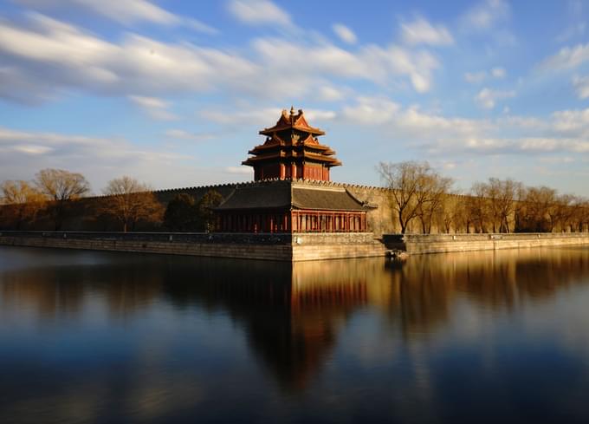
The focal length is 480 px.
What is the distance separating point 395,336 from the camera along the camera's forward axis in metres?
14.8

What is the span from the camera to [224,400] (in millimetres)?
9734

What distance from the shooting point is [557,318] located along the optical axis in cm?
1781

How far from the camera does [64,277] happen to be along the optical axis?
1169 inches

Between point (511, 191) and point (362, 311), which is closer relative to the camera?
point (362, 311)

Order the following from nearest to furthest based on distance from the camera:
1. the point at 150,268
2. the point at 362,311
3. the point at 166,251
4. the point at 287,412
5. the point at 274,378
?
the point at 287,412, the point at 274,378, the point at 362,311, the point at 150,268, the point at 166,251

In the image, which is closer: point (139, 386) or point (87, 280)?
point (139, 386)

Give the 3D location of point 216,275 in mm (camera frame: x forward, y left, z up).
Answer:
(29656, 4873, -3931)

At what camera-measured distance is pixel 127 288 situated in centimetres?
2497

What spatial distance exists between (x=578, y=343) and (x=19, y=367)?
15.6m

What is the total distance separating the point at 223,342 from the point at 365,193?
47.3m

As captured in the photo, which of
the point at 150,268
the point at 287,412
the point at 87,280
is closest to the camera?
the point at 287,412

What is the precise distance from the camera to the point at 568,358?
1277 cm

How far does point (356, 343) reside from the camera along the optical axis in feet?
46.1

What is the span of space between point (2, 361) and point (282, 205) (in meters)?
32.6

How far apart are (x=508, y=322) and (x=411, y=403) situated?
9145mm

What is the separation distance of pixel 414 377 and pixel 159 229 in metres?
55.7

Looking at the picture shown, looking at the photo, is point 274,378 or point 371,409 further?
point 274,378

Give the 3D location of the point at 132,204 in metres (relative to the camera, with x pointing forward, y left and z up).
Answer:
(63.91, 21.76, 1.04)

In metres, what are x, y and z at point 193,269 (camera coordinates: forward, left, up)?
(33.47, 7.08, -4.01)

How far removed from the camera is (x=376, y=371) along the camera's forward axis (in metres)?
11.6

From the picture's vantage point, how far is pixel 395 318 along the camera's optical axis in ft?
57.1

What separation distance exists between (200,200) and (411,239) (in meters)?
23.2
